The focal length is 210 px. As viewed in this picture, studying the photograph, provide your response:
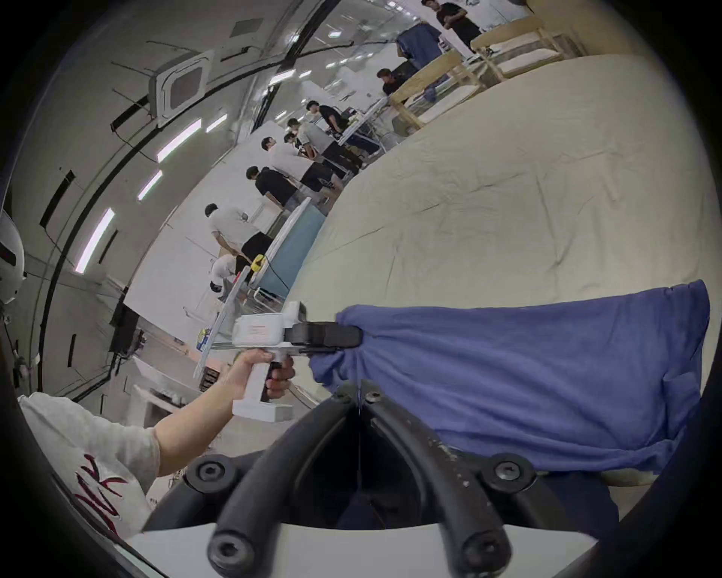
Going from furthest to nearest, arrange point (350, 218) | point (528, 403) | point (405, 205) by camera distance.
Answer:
1. point (350, 218)
2. point (405, 205)
3. point (528, 403)

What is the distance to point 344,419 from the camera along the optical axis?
78 millimetres

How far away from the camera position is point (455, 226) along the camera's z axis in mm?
357

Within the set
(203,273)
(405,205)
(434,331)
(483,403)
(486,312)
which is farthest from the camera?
(203,273)

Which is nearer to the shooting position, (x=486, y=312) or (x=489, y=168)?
(x=486, y=312)

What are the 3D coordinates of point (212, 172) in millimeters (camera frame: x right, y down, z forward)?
(-3881, -3036, 4117)

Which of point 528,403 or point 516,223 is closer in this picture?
point 528,403

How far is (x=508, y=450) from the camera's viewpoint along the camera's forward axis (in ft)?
0.437

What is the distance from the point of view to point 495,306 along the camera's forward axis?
0.235 m

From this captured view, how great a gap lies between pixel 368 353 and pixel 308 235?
94.2cm

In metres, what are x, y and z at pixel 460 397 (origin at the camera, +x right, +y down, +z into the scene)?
(0.109, 0.119, 0.200)

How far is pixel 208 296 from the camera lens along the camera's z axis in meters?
3.839

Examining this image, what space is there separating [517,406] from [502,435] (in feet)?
0.109

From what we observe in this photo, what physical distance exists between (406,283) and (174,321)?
5143mm

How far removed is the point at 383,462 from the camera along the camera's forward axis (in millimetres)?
69

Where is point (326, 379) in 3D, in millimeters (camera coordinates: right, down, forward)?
(-62, 160, 354)

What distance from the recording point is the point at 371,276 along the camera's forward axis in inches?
19.63

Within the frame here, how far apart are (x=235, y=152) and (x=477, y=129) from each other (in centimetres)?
648.9

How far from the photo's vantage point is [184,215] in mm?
3706

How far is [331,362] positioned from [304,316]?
0.110 metres

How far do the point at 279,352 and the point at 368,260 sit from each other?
32.0 centimetres

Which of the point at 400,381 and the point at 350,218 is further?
the point at 350,218

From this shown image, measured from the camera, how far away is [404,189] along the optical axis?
0.595m
